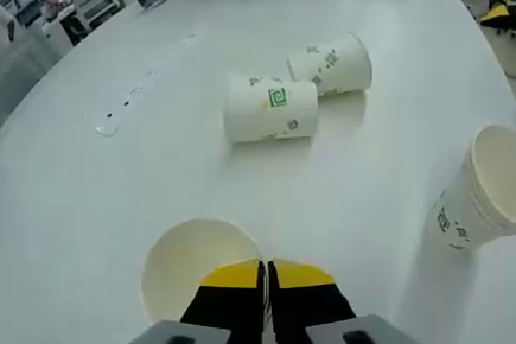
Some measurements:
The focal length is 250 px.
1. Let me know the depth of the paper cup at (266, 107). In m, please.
0.217
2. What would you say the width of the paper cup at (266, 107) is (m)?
0.055
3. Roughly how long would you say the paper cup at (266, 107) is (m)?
0.082
